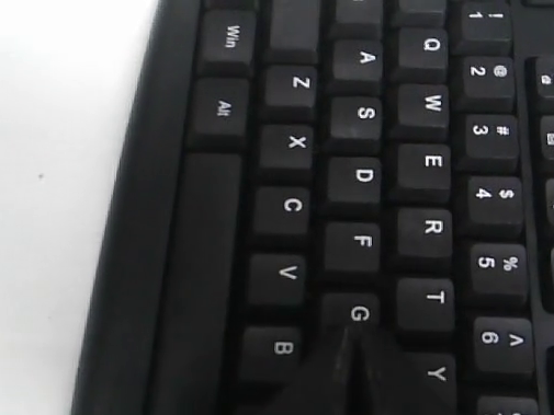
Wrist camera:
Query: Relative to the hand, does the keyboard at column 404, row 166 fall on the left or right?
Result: right
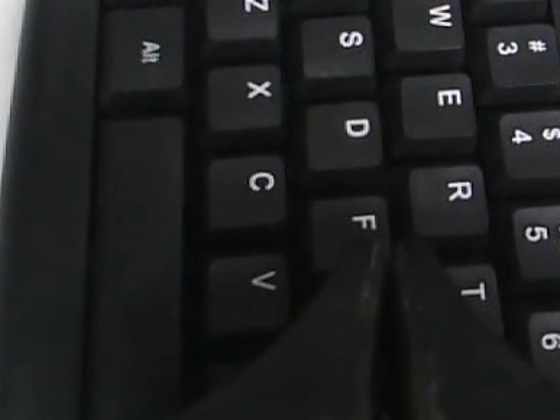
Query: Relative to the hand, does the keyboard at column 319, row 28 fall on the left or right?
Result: left
